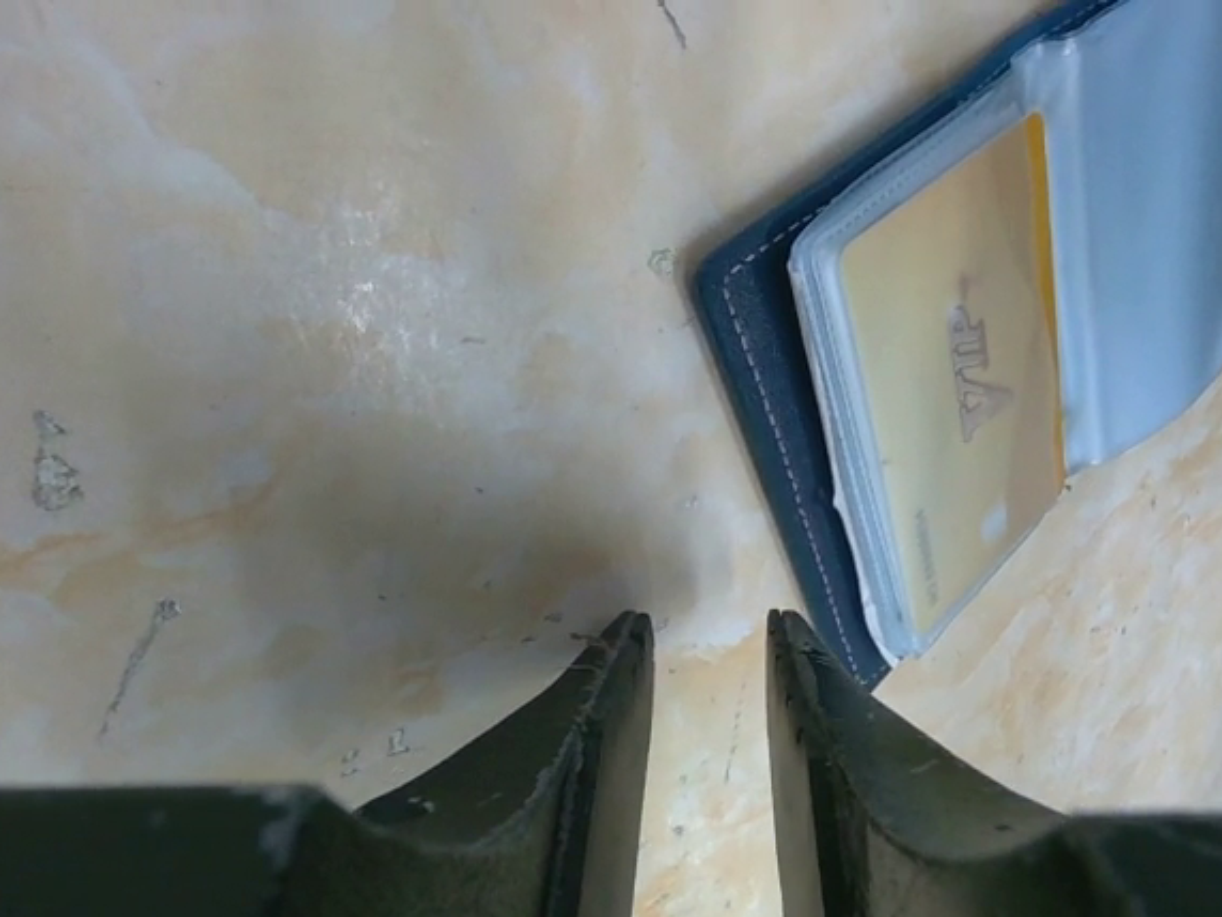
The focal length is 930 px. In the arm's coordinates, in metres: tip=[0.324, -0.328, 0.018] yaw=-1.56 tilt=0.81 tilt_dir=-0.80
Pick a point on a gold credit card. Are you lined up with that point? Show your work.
Gold credit card: at (947, 266)
Where the gripper would land if lowered vertically: (666, 612)
Offset right in the image ≈ 0.049 m
Offset up in the image ≈ 0.055 m
Image right, in the arm's axes = (cos(yaw), sin(yaw)) = (cos(-1.56), sin(-1.56)) = (0.011, -1.000)
Image up, in the arm's axes = (-sin(yaw), cos(yaw)) = (1.000, 0.011)
Move = offset right × image right + offset up × image up = 0.049 × (0.011, -1.000) + 0.055 × (1.000, 0.011) = (0.056, -0.048) m
Goal = tip + move = (0.324, -0.328) + (0.056, -0.048) = (0.380, -0.376) m
Length of the move = √(0.056² + (-0.048)²) = 0.074 m
Lined up (within 0.02 m)? 0.074 ≥ 0.02, so no
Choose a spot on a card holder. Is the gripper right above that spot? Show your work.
Card holder: at (1129, 73)
Where the gripper would land if lowered vertically: (666, 612)
Offset right in the image ≈ 0.100 m
Offset up in the image ≈ 0.089 m
Image right, in the arm's axes = (cos(yaw), sin(yaw)) = (cos(-1.56), sin(-1.56)) = (0.011, -1.000)
Image up, in the arm's axes = (-sin(yaw), cos(yaw)) = (1.000, 0.011)
Move = offset right × image right + offset up × image up = 0.100 × (0.011, -1.000) + 0.089 × (1.000, 0.011) = (0.090, -0.099) m
Goal = tip + move = (0.324, -0.328) + (0.090, -0.099) = (0.414, -0.427) m
Length of the move = √(0.090² + (-0.099)²) = 0.134 m
Lined up (within 0.02 m)? 0.134 ≥ 0.02, so no
